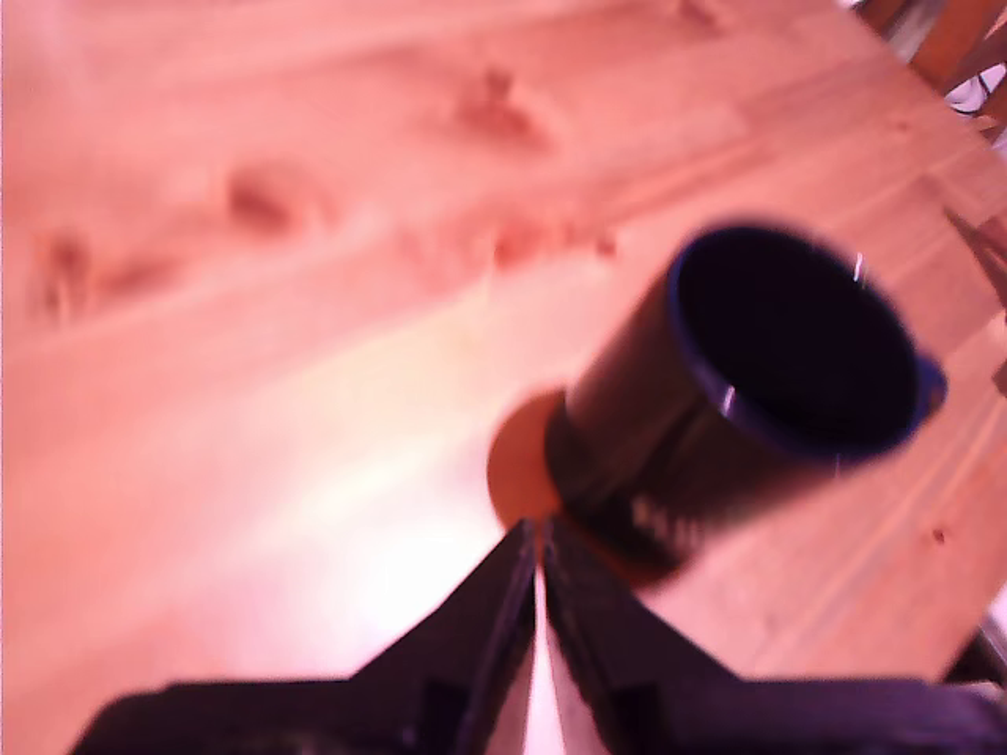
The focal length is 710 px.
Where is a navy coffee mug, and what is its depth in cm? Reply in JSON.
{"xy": [760, 373], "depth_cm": 25.4}
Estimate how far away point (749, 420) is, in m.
0.177
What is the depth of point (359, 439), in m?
0.240
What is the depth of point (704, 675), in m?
0.078
